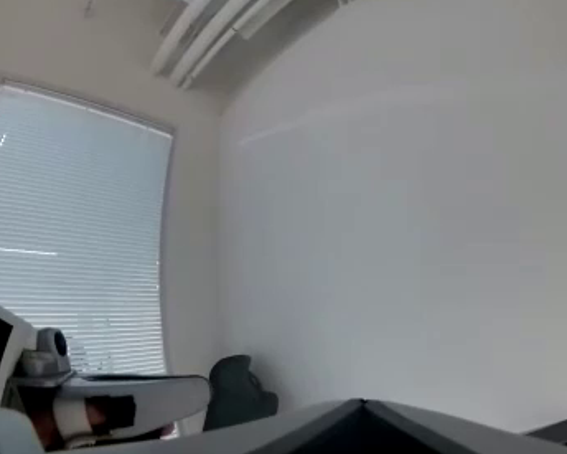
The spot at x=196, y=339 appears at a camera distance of 119.7 cm.
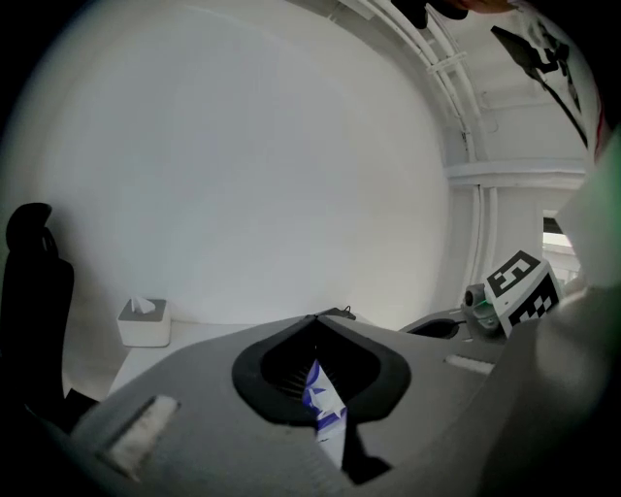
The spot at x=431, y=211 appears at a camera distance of 92.7 cm.
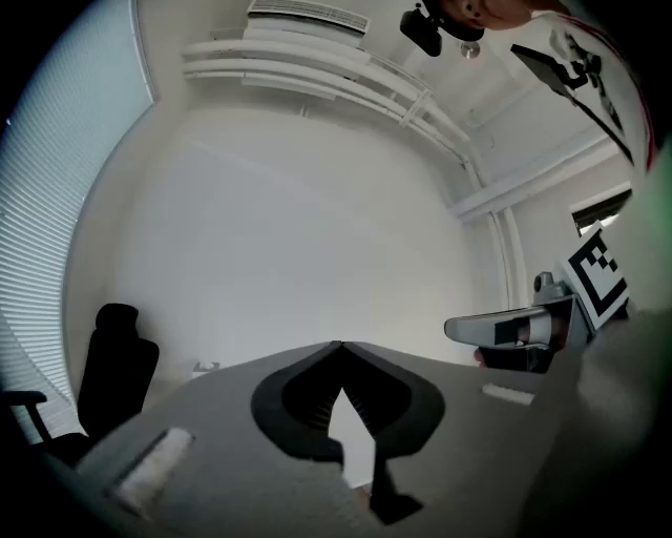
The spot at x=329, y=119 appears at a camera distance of 110.5 cm.
